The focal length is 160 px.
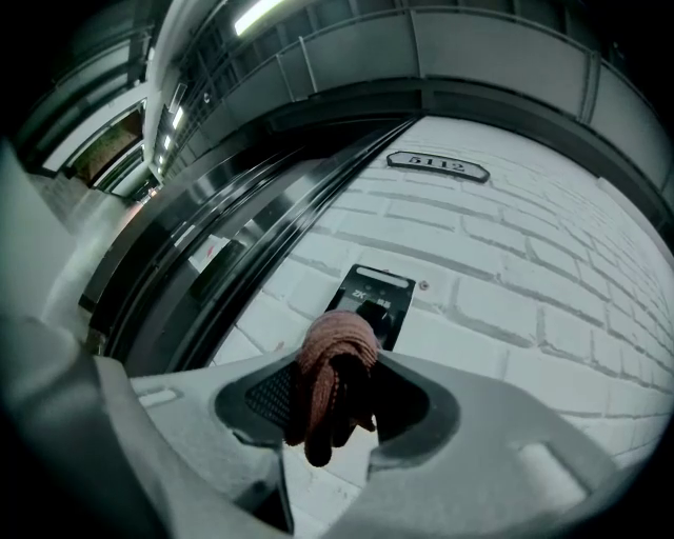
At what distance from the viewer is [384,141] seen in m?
0.45

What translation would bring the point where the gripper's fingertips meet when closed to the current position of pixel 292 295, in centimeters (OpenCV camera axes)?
(-5.3, -1.8, 9.6)

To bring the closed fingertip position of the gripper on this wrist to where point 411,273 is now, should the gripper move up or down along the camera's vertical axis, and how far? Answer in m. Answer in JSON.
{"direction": "up", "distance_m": 0.047}

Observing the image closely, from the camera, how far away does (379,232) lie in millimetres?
236

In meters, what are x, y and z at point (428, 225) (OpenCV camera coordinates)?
(0.139, -0.066, 0.223)

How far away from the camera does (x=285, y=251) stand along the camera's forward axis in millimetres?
242

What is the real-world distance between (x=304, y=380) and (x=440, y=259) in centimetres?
20.1

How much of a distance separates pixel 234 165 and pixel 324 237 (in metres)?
2.26

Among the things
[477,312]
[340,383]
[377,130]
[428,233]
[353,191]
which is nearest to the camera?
[340,383]

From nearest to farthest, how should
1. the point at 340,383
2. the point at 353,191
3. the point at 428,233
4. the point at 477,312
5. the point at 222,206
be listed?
the point at 340,383
the point at 477,312
the point at 428,233
the point at 353,191
the point at 222,206

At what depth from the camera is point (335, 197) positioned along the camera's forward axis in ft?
1.01

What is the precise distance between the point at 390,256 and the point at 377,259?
1.8 cm

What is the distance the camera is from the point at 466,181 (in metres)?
0.28

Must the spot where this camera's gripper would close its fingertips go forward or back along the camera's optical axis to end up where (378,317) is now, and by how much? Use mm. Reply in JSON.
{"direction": "forward", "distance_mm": 31}

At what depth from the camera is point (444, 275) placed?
17.3 centimetres

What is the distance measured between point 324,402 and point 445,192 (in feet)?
1.22

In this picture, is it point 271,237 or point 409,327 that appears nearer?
point 409,327

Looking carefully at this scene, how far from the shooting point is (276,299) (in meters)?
0.20

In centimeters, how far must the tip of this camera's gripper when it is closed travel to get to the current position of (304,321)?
7.9

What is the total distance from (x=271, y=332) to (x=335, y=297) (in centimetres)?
9.4

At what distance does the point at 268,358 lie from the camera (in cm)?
8.1

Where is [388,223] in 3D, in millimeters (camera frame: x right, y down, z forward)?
(80, -72, 243)

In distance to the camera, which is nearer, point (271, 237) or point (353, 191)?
point (271, 237)

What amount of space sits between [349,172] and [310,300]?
1.003 ft

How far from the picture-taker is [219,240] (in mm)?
719

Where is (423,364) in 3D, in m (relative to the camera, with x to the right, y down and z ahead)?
(0.045, 0.050, 0.070)

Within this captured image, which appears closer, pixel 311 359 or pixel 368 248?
pixel 311 359
